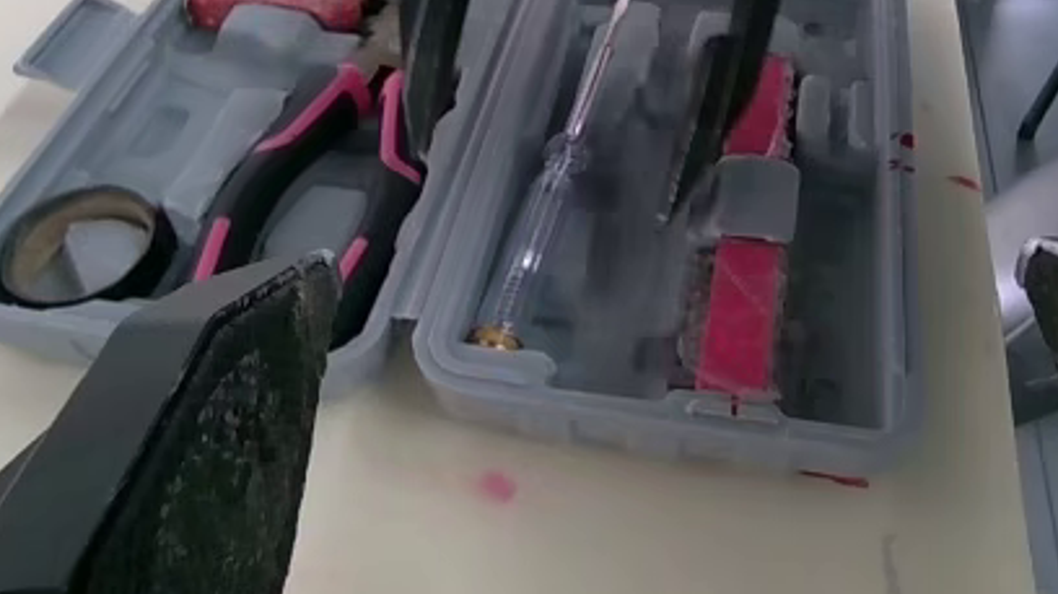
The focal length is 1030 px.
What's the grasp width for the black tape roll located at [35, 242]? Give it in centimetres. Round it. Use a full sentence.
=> A grasp on the black tape roll located at [35, 242] requires a jaw opening of about 4 cm.
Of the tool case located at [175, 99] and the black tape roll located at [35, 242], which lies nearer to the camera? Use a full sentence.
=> Between the tool case located at [175, 99] and the black tape roll located at [35, 242], the one closer to the camera is the black tape roll.
